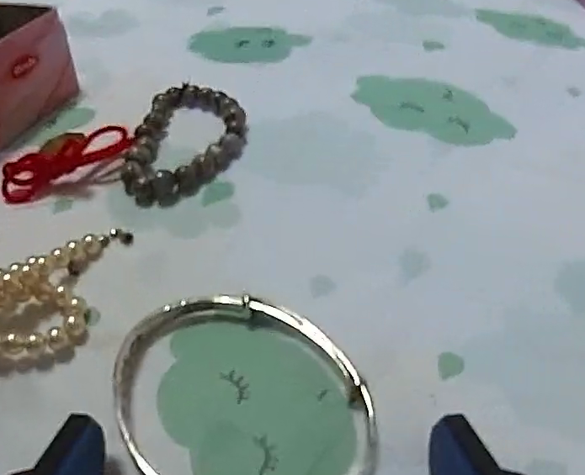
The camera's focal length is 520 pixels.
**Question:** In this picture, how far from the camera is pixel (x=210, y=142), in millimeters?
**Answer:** 203 mm

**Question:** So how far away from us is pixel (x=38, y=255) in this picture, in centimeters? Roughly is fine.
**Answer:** 16 cm

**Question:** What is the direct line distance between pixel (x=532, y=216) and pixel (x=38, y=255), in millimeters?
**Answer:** 172 mm

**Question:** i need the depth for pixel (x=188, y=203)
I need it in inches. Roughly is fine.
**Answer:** 7 in

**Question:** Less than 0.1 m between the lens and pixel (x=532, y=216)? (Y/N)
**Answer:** N

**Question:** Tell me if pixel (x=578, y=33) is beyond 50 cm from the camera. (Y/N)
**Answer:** N

